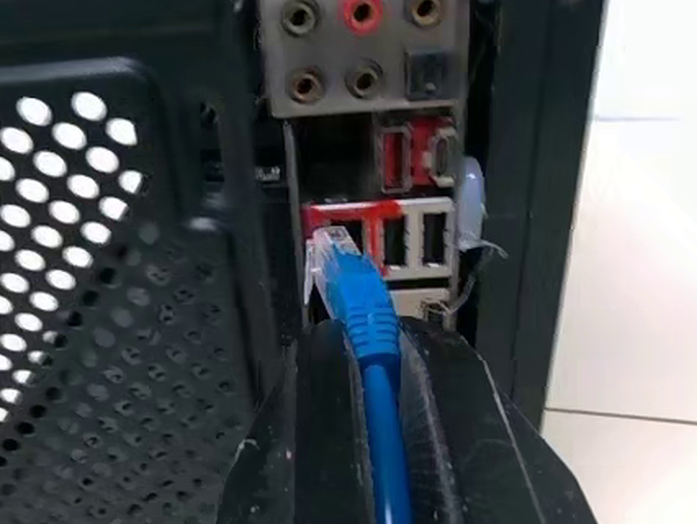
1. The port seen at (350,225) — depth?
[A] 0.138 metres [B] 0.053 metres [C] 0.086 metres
[A] 0.138 metres
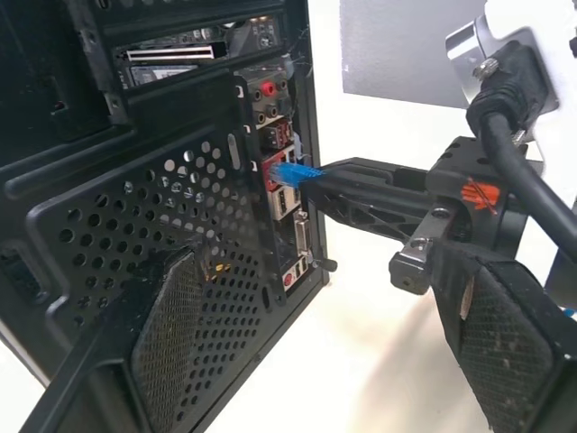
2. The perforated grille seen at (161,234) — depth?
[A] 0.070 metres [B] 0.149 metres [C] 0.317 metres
[B] 0.149 metres
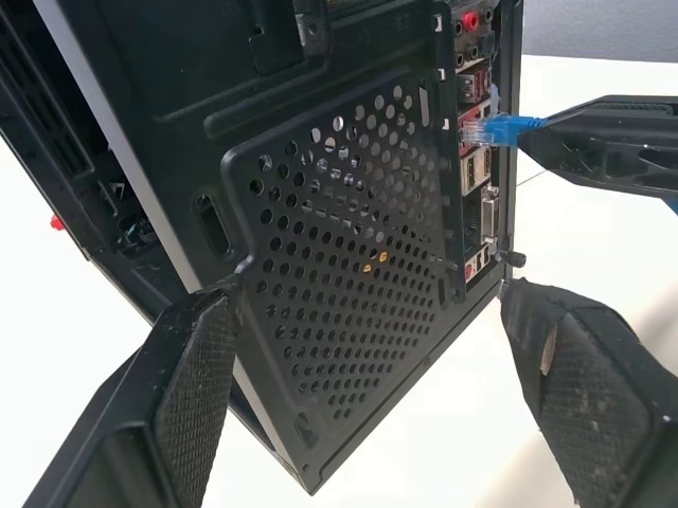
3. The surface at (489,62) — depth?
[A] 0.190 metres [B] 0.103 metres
[A] 0.190 metres
